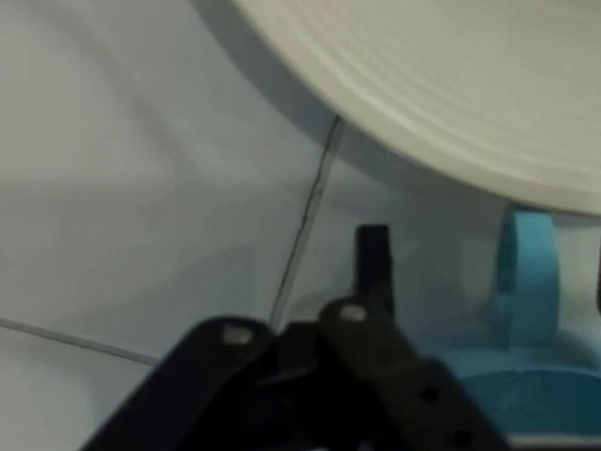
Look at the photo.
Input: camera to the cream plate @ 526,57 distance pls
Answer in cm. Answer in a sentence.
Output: The cream plate @ 526,57 is at a depth of 17.1cm.
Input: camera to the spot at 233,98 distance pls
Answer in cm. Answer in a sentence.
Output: The spot at 233,98 is at a depth of 19.2cm.
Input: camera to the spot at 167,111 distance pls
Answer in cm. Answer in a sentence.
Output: The spot at 167,111 is at a depth of 19.5cm.
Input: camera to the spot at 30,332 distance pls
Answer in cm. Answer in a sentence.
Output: The spot at 30,332 is at a depth of 22.8cm.
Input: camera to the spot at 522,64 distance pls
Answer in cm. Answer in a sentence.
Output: The spot at 522,64 is at a depth of 17.1cm.
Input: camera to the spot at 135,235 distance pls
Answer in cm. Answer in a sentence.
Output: The spot at 135,235 is at a depth of 21.1cm.
